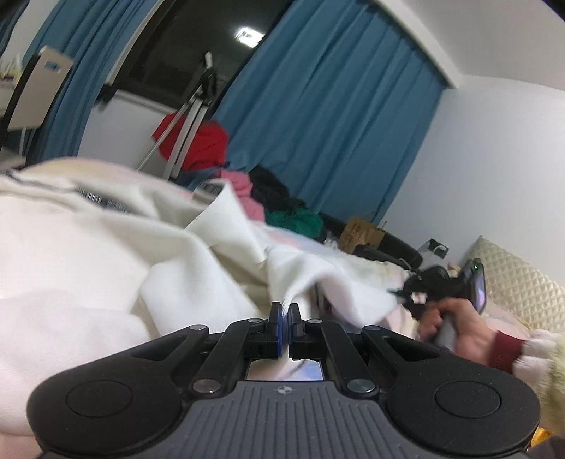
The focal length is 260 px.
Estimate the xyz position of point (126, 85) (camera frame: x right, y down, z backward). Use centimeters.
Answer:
(-105.0, -105.9, -126.2)

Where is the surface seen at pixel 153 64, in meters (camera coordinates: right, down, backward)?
(-0.891, -1.222, -1.296)

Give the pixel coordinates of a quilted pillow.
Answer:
[519,282]

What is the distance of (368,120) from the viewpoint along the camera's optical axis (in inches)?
72.73

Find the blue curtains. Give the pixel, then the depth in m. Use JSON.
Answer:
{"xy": [325, 124], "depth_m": 1.796}

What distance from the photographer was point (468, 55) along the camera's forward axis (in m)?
1.453

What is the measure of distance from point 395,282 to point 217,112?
4.481 feet

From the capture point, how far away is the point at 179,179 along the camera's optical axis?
1390mm

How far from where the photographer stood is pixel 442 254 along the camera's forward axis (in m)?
1.711

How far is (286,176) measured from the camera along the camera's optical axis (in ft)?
6.118

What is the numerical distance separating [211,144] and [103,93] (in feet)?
2.852

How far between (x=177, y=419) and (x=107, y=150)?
181.8 centimetres

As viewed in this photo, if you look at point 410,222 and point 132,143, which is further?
point 410,222

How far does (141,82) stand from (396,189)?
2269 millimetres

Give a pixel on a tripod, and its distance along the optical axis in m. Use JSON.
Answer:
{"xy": [190, 113], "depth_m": 0.991}

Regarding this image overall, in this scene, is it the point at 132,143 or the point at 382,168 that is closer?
the point at 132,143

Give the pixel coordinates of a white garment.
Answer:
[106,254]

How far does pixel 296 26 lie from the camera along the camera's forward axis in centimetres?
135.5

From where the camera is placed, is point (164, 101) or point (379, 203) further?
point (379, 203)

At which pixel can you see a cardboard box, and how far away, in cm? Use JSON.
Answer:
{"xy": [363, 232], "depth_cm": 188.0}

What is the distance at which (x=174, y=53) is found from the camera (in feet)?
4.322

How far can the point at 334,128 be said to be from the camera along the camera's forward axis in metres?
1.804
